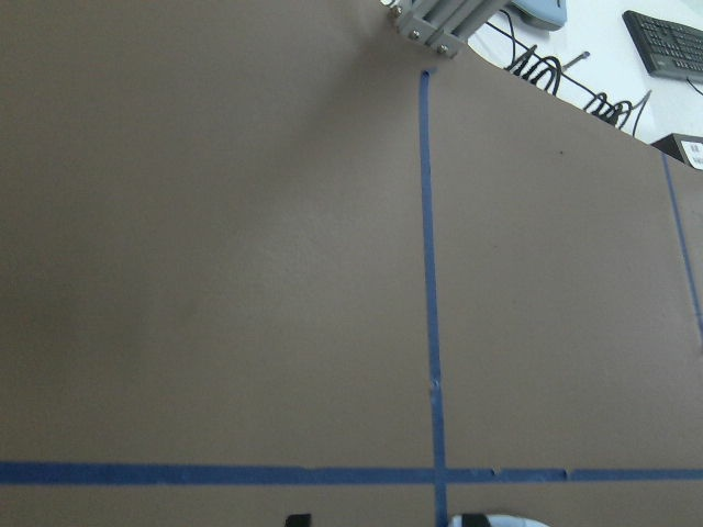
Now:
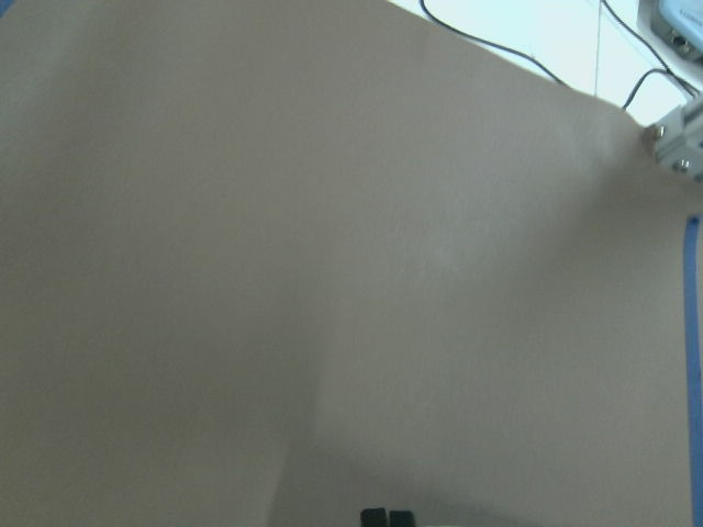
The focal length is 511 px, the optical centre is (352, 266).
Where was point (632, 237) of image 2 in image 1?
[382, 85]
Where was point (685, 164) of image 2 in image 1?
[417, 33]
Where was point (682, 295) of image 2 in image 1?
[417, 123]
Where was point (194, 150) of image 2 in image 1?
out of view
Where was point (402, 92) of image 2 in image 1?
out of view
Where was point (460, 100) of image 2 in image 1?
out of view
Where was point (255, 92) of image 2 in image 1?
out of view
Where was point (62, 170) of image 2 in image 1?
out of view
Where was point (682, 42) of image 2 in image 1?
out of view
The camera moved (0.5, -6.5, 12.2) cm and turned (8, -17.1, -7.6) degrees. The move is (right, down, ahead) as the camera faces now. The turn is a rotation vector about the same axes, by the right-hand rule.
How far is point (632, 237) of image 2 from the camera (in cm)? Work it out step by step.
Match in image 1: (382, 85)
Lens distortion: small
With the camera's turn undone = (382, 85) rotated by (-8, 17.1, 7.6) degrees = (558, 169)
Disparity in x = 558 - 632 = -74 px
Pixels from centre = 558 - 352 = 206 px
Depth = (focal length * move right - pixels from centre * move ahead) / disparity = (511 * 0.5 - 206 * 12.2) / (-74) = (255.5 - 2513.2) / (-74) = -2257.7 / (-74) = 30.5 cm
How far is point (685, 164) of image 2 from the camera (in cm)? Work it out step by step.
Match in image 1: (417, 33)
Lens distortion: small
With the camera's turn undone = (417, 33) rotated by (-8, 17.1, 7.6) degrees = (603, 119)
Disparity in x = 603 - 685 = -82 px
Pixels from centre = 603 - 352 = 251 px
Depth = (focal length * move right - pixels from centre * move ahead) / disparity = (511 * 0.5 - 251 * 12.2) / (-82) = (255.5 - 3062.2) / (-82) = -2806.7 / (-82) = 34.2 cm
